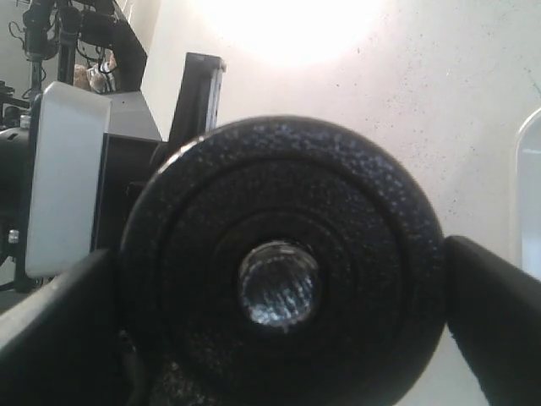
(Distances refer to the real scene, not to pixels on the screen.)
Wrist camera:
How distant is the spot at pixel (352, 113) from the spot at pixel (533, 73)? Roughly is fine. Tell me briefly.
Approximately 142 mm.
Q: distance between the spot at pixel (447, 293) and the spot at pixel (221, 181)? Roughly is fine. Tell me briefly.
Straight line: 61 mm.
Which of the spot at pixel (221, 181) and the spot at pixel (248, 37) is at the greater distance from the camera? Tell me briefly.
The spot at pixel (248, 37) is farther.
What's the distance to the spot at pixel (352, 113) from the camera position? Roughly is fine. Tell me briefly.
About 354 mm from the camera.
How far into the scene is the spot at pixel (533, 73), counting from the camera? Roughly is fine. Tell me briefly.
I'd estimate 234 mm.
